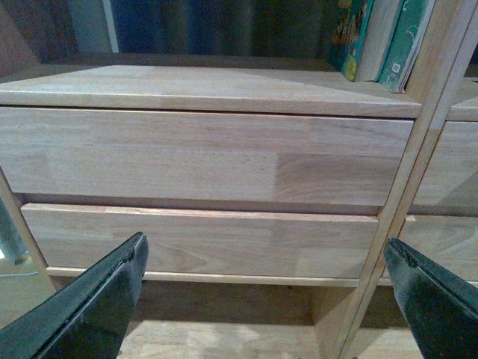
Query: If the teal book had been mistakenly moved to exactly where the drawer fronts is, which way would it need to go back in the image, left or right?
Result: right
Query: Suppose the teal book is dragged straight away from the drawer fronts. Which way does it move in the camera's view, right or left?
Result: right
Query: Suppose the wrist-camera picture is spun 180 degrees. Of the teal book or the drawer fronts, which ends up closer to the image's top?
Result: the drawer fronts
